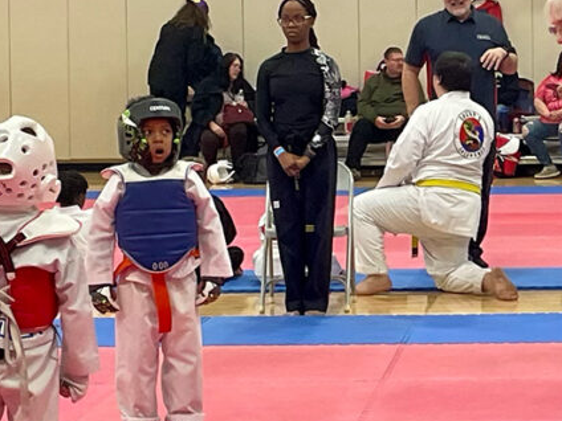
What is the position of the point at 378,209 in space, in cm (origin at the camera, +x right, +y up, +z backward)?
(61, 0, -957)

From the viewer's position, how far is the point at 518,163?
17.5m

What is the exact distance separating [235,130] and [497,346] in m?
9.62

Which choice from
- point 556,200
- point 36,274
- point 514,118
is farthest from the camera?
point 514,118

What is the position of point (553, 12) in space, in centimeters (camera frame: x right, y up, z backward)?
(90, 66, -502)

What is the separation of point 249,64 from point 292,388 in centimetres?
1196

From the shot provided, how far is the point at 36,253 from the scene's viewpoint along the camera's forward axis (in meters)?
4.73

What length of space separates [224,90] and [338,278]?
7.71 metres

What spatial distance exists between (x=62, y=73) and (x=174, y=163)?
43.1ft

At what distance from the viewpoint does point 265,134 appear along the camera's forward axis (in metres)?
8.86

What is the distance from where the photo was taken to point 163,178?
609cm

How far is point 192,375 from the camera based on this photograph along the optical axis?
6.08 metres

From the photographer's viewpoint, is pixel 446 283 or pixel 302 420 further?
pixel 446 283

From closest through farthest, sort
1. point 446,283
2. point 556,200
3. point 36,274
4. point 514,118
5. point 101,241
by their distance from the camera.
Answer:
point 36,274, point 101,241, point 446,283, point 556,200, point 514,118

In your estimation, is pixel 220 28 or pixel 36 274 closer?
pixel 36 274

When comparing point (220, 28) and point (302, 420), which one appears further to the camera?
point (220, 28)

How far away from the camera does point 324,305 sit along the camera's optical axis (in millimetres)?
9072

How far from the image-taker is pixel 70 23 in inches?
744

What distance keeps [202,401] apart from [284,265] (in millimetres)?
2931

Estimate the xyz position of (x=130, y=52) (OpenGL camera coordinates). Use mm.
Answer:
(-1835, 1939, -18881)

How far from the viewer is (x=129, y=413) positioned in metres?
6.08

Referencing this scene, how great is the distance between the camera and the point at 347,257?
371 inches

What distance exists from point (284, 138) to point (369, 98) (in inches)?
318
